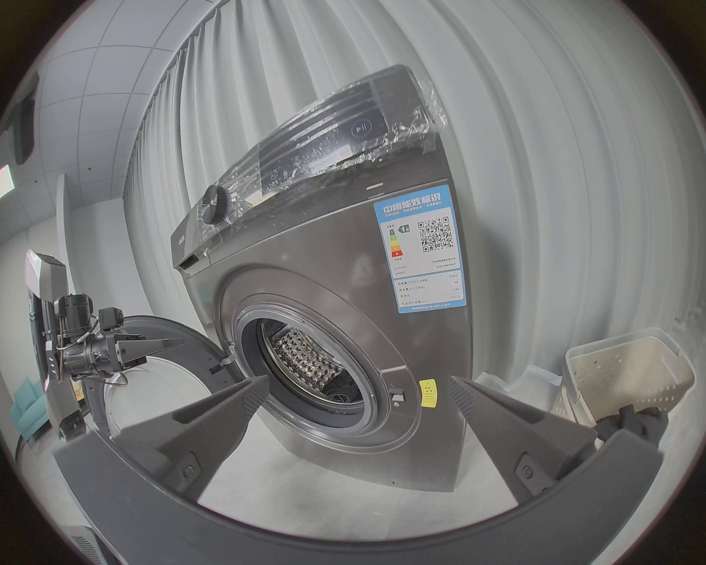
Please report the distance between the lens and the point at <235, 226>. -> Its depth is about 0.232 m.
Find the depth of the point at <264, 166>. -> That's 0.189 m.
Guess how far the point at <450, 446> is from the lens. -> The camera is 0.237 m from the point at <450, 446>.
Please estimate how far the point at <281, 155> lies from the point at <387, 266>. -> Best guess: 0.165 m.
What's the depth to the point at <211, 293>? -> 0.334 m.
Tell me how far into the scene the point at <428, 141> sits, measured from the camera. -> Close to 0.125 m.
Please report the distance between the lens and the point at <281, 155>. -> Looks like 0.177 m.
